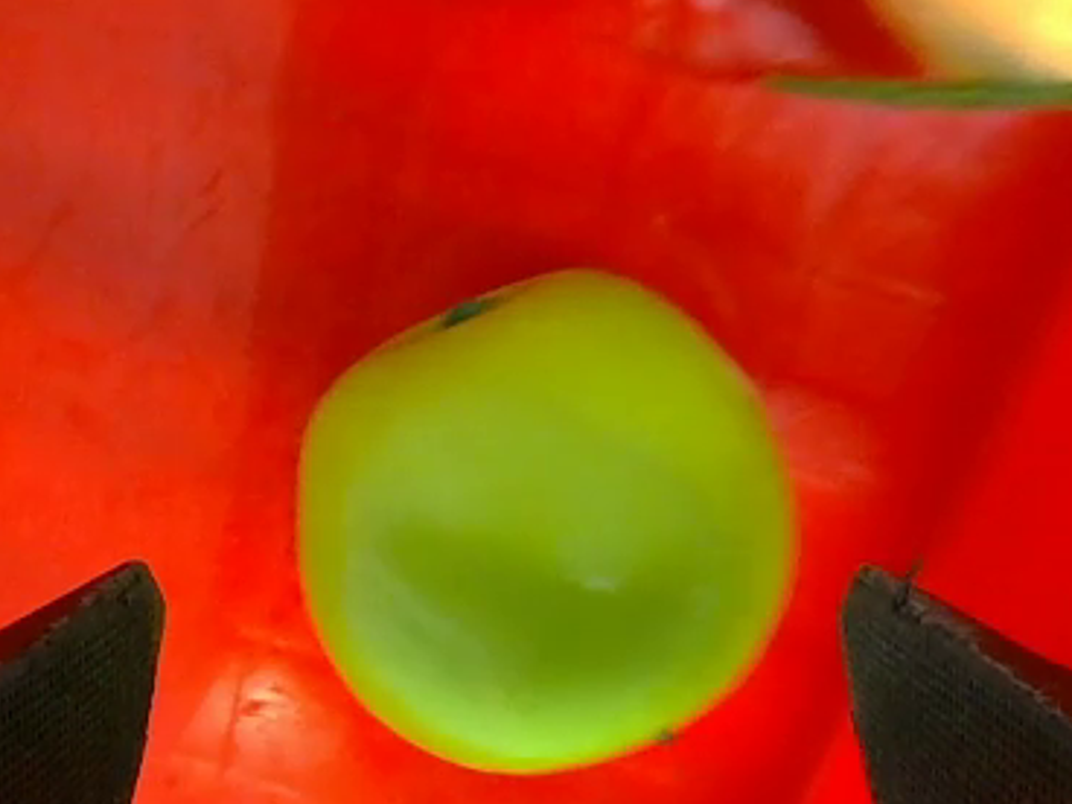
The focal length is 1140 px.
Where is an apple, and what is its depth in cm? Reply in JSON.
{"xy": [546, 522], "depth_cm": 16.0}
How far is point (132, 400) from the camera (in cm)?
23.6
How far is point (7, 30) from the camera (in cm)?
20.7
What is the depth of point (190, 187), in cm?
21.6
